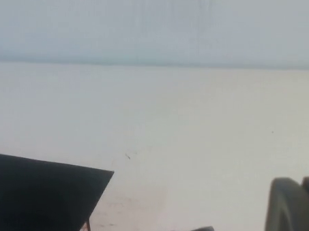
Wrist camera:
What's the distance from my viewpoint to the spot at pixel (115, 6) in millimetres? 752
Which is closer: the spot at pixel (51, 40), the spot at pixel (3, 171)? spot at pixel (3, 171)
Please identify which of the spot at pixel (239, 95) and the spot at pixel (159, 169) is nearest the camera. spot at pixel (159, 169)
The spot at pixel (222, 100) and the spot at pixel (258, 202): which of them is farther from the lens? spot at pixel (222, 100)
how far apart the spot at pixel (115, 6) and the spot at pixel (258, 202)
Give it in millimetres. 460
How far apart are the spot at pixel (51, 40) and the spot at pixel (3, 171) in real space, point to point in millimetres? 424
Please give distance of the spot at pixel (159, 169) from the spot at pixel (222, 100). Give it in millimetres. 211
